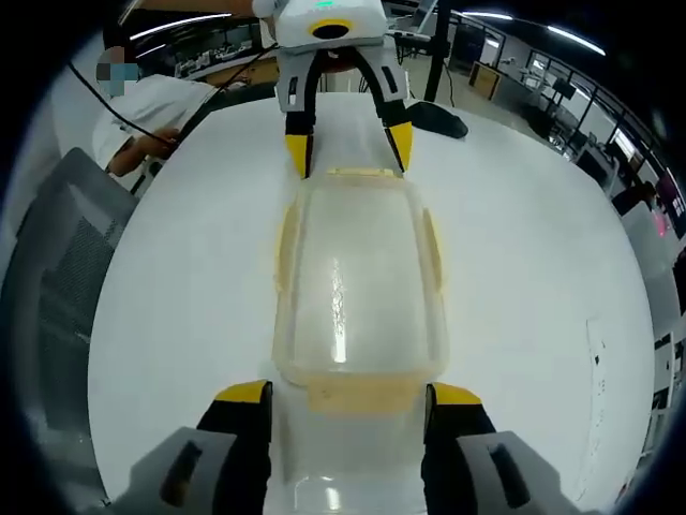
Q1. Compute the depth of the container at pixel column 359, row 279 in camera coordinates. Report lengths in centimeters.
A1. 16.1 centimeters

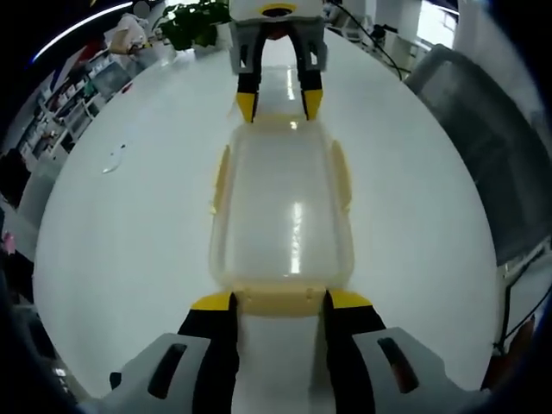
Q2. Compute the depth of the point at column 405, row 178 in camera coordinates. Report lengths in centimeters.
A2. 16.3 centimeters

